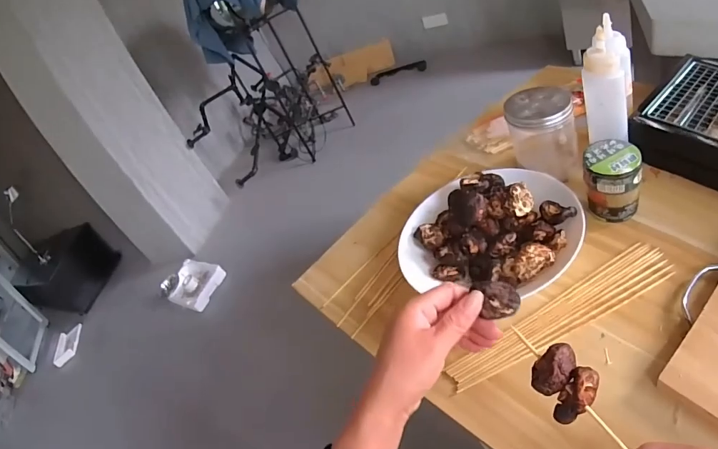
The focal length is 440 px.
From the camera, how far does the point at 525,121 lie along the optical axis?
468 millimetres

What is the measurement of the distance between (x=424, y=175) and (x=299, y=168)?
1.876 metres

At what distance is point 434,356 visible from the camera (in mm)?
292

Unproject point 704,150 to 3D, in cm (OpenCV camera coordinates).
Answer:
(36.9, -10.3, 37.2)

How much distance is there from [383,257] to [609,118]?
31.3 cm

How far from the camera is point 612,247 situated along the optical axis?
399mm

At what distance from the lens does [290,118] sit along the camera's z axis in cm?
266.6

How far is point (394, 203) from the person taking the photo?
0.606 metres

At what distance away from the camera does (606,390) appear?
0.977 ft

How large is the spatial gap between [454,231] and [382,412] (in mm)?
242

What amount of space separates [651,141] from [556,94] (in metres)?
0.129

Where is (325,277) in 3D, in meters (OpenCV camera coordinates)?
(-0.043, 0.066, 0.557)

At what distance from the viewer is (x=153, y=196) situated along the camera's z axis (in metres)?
2.069

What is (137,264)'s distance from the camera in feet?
7.631

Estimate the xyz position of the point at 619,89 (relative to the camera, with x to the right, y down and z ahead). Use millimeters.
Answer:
(270, -161, 403)

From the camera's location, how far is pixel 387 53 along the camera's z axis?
2.826m

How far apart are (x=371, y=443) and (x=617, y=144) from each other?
382 millimetres
